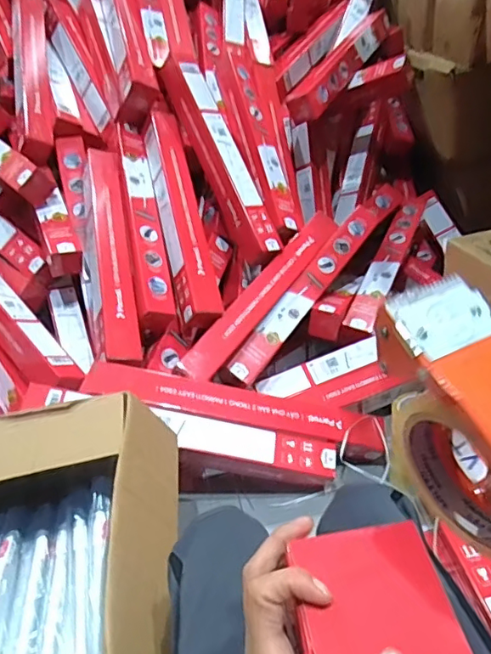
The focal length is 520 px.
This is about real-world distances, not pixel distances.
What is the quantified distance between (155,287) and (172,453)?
0.509m

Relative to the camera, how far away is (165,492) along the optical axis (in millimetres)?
876

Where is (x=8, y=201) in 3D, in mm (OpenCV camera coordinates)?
(-711, -377, 1568)

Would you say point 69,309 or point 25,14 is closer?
point 69,309

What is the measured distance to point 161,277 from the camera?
1366 mm

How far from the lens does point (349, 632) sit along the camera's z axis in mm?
284

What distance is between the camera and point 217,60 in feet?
6.264

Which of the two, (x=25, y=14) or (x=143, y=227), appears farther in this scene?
(x=25, y=14)

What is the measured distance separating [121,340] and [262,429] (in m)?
0.392

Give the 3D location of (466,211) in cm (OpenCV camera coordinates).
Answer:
(91.0, -47.3, 214.4)

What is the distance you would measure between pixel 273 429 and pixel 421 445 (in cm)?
90.8

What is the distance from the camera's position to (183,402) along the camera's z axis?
1.191 m

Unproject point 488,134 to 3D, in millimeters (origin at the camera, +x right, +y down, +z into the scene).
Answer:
(854, -675, 1829)

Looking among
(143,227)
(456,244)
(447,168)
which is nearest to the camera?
(456,244)

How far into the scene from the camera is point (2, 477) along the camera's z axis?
2.922 feet

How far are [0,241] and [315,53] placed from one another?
146.4cm

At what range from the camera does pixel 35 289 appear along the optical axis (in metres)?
1.494

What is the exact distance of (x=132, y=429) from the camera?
88.6 cm

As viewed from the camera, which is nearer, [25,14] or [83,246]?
[83,246]

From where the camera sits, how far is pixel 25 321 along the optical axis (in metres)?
1.355

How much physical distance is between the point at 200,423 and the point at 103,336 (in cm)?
32.9

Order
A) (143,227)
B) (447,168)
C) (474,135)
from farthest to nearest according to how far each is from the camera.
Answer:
(447,168), (474,135), (143,227)

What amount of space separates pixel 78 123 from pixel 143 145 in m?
0.246
